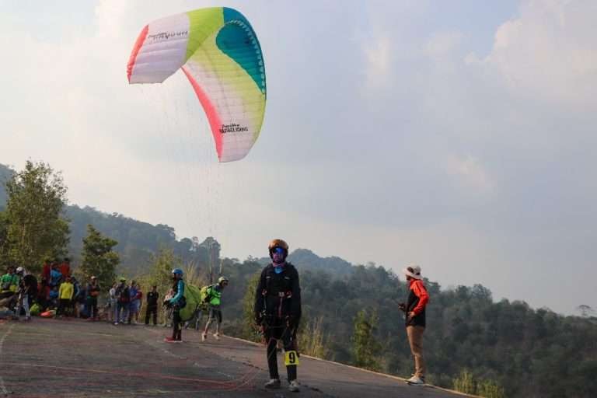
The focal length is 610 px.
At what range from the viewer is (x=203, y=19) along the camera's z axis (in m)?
14.6

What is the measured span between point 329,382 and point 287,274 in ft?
7.99

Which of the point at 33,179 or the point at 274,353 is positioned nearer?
the point at 274,353

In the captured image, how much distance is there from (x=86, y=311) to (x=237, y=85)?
11.1 m

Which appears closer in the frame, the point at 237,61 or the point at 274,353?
the point at 274,353

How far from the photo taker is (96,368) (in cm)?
829

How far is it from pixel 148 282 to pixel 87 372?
34583 mm

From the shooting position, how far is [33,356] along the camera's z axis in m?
9.04

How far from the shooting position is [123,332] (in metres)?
16.7

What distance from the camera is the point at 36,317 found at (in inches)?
739

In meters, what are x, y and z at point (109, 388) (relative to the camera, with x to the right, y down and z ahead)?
(-2.05, 2.05, 6.66)

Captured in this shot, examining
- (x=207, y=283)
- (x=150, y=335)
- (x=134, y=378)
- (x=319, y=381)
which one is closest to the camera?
(x=134, y=378)

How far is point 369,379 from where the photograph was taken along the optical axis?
430 inches

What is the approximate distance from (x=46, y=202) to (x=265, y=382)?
31184 millimetres

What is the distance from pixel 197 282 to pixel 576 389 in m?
67.4

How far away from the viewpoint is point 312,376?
10250 mm

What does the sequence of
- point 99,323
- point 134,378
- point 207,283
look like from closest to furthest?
point 134,378 → point 99,323 → point 207,283

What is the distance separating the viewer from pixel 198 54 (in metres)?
15.0

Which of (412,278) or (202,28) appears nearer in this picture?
(412,278)

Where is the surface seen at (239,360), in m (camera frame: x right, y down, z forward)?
(-1.14, 3.08, 11.73)

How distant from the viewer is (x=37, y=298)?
2003 centimetres

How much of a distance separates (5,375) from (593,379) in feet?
270

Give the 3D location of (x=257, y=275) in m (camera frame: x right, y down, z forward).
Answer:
(-3.05, 5.72, 45.91)
